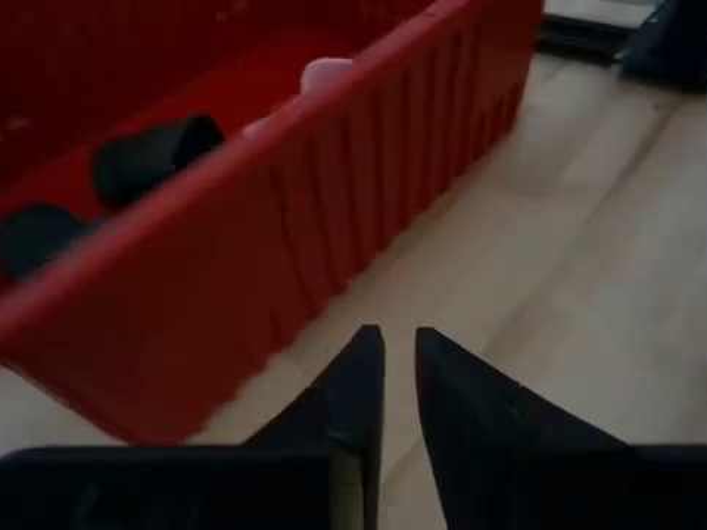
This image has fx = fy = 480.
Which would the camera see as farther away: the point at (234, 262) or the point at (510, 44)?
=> the point at (510, 44)
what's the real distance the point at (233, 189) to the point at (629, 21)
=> 661 mm
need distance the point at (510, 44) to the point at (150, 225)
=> 350 mm
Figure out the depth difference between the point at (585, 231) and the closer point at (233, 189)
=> 199 mm
